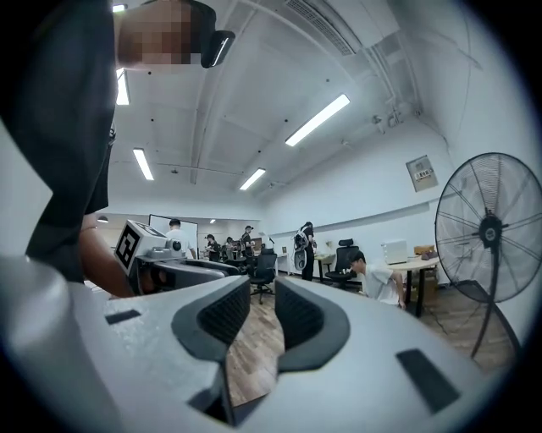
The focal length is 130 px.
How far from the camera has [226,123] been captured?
2.240 meters

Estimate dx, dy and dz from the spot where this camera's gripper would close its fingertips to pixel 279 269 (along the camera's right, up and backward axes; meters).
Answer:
(0.639, -1.991, -4.652)

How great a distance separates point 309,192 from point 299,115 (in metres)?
2.053

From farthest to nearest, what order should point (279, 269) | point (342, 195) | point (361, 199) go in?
point (279, 269) → point (342, 195) → point (361, 199)

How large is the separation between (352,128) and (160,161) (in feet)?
16.470

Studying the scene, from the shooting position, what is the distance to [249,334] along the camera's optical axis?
133.6 cm

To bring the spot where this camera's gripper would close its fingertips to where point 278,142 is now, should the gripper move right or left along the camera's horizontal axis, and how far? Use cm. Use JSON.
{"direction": "right", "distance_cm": 37.1}

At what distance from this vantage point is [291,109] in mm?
1955

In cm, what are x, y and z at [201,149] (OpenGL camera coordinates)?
(-148.3, 163.8, -270.2)

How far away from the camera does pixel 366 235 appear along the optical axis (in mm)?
2318

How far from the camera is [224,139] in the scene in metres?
2.665

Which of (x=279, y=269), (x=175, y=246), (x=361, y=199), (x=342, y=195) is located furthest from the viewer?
(x=279, y=269)

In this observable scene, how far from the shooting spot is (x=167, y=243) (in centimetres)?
18.8

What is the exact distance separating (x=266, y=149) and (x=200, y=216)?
10.246 feet

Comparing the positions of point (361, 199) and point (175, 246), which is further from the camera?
point (361, 199)

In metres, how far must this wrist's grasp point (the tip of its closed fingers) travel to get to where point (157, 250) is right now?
0.156

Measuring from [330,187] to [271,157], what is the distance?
1746 millimetres

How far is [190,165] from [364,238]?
485.4 cm

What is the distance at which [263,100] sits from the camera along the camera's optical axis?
5.913ft

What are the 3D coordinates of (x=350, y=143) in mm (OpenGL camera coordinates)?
(2054, 1739, -2422)

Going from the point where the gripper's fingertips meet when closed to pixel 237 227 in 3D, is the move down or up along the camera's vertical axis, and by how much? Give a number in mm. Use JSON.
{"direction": "down", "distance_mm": 397}

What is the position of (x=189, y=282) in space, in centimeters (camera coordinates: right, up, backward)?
(-8.2, -7.3, -12.2)

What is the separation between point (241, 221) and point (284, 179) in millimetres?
2488

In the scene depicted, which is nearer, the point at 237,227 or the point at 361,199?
the point at 361,199

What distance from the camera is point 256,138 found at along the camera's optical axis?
2703mm

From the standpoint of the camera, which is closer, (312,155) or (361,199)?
(361,199)

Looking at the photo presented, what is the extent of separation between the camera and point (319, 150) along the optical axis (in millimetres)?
2808
